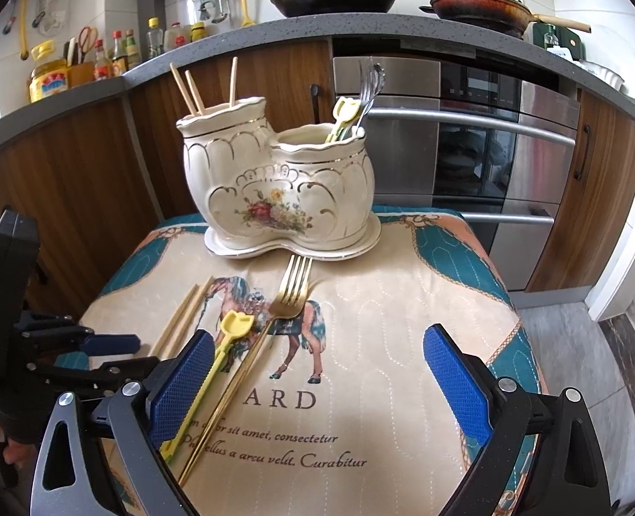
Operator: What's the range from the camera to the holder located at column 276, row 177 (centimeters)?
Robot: 20.6
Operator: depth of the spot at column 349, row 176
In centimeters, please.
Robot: 19.8
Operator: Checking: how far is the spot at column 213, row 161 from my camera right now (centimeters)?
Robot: 19.4
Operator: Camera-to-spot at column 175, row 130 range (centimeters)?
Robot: 48.3
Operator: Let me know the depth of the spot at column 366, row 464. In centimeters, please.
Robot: 11.6
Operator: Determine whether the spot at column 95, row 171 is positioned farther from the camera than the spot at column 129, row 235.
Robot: No.
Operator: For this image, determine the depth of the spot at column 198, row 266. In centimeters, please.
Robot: 27.2
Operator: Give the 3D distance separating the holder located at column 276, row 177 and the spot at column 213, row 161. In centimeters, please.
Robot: 5.3
